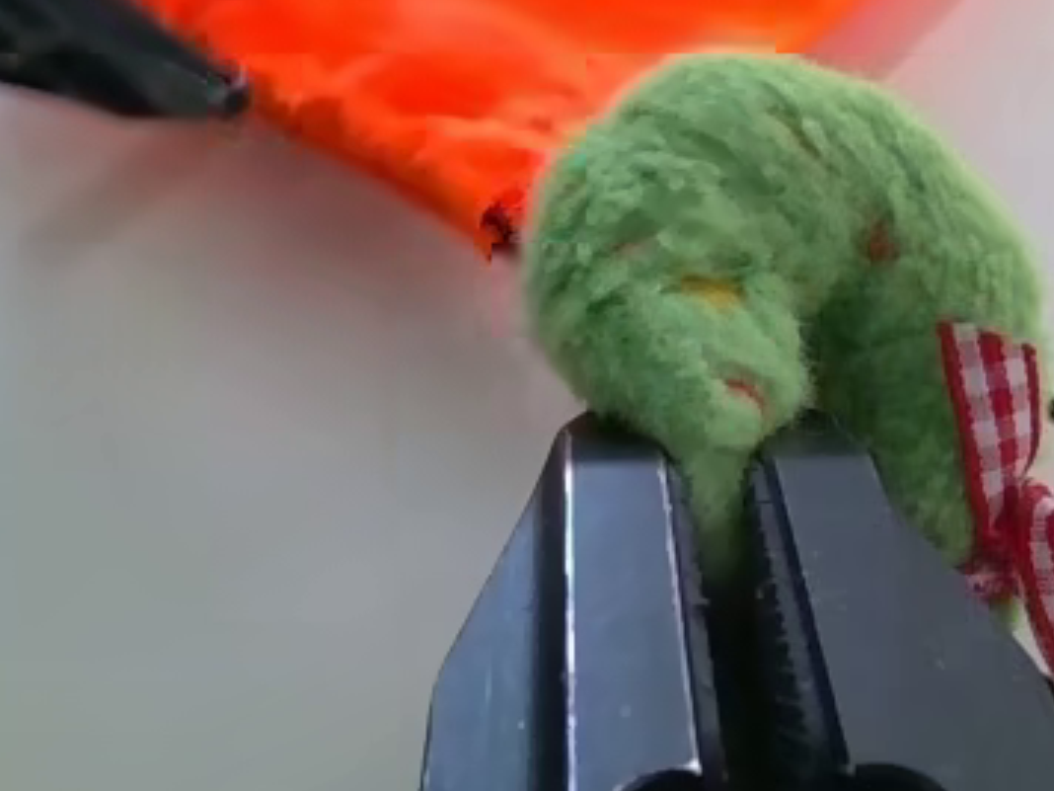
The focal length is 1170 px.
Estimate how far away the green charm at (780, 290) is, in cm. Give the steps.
True span ≈ 4.6 cm
Edges: (631, 90), (976, 554)
Span in pixels = sqrt((976 - 631)^2 + (554 - 90)^2) = 578 px
Distance = focal length * true span / span in pixels = 1170 * 4.6 / 578 = 9.3 cm
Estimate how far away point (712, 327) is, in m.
0.083
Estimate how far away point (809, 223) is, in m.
0.090
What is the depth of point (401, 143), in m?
0.160
